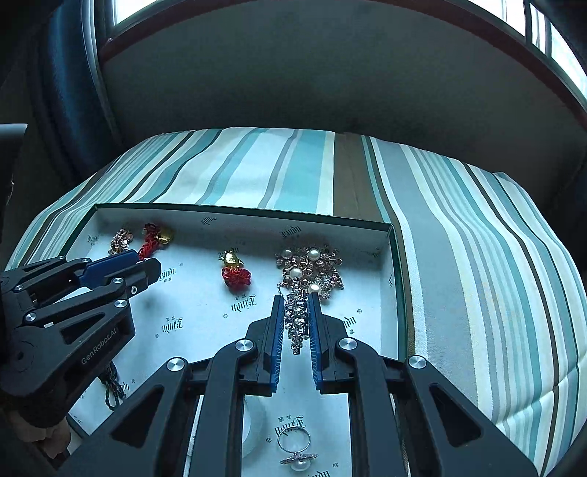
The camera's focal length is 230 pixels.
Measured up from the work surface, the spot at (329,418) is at 0.0 inches.
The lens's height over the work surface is 5.8 inches.
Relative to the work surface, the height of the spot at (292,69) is 3.5 inches.
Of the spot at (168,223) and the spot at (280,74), the spot at (280,74) is higher.
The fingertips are 1.0 inches off the work surface.
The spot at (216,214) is 1.1 inches above the work surface.
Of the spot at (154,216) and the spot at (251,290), the spot at (154,216) is higher.
